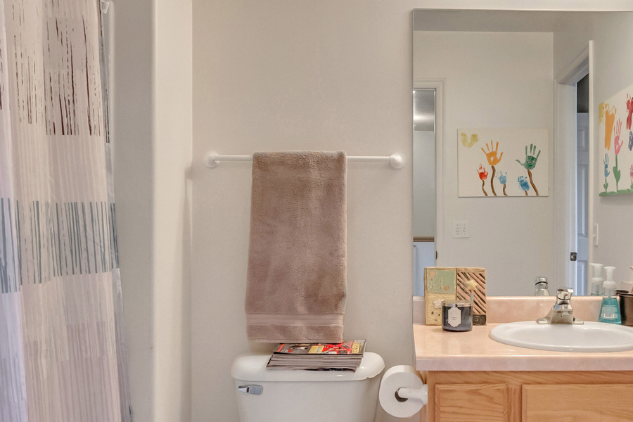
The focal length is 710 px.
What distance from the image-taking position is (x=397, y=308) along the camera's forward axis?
92.5 inches

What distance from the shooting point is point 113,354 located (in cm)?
185

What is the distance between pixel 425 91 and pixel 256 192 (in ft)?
2.12

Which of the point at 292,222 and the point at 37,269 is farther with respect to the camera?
the point at 292,222

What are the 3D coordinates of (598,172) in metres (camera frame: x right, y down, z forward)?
(0.95, -0.13, 2.25)

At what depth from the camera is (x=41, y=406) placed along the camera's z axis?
164 centimetres

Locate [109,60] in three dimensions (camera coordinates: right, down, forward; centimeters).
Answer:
(-55, -41, 206)

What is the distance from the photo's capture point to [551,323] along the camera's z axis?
2.12m

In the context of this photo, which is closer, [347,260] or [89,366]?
[89,366]

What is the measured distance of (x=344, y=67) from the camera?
237 cm

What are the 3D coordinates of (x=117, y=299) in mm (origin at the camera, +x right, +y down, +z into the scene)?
(-503, 233, 1943)

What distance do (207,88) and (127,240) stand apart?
61cm

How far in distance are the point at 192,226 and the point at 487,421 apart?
1.17 meters

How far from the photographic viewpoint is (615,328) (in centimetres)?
199

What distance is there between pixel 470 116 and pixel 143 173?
103 cm

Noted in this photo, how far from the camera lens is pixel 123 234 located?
6.85ft

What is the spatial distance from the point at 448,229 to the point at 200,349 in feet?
2.99

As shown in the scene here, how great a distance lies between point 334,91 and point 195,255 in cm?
71

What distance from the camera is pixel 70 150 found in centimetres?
176

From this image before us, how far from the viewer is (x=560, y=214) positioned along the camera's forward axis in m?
2.27

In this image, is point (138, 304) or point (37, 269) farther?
point (138, 304)
